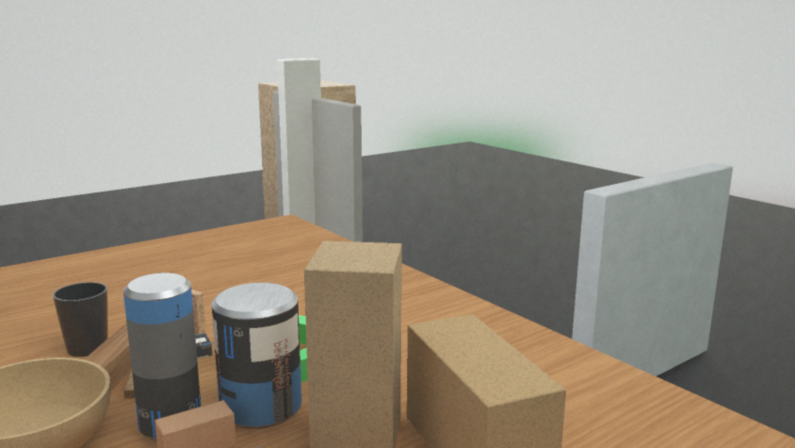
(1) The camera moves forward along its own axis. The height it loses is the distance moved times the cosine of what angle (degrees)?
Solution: Around 73 deg
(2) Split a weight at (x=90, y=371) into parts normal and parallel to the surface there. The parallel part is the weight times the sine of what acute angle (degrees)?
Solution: Around 85 deg
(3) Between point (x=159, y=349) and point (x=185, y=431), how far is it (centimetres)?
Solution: Around 7 centimeters
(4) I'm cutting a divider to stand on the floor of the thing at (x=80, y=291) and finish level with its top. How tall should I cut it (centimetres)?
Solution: Around 6 centimeters
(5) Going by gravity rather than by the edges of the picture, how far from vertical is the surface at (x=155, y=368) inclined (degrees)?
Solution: Around 0 deg
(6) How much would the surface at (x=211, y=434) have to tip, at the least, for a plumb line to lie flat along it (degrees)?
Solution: Around 0 deg
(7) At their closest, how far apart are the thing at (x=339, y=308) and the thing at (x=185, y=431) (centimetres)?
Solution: Around 7 centimeters
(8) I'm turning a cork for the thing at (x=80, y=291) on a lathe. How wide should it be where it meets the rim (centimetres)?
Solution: Around 5 centimeters
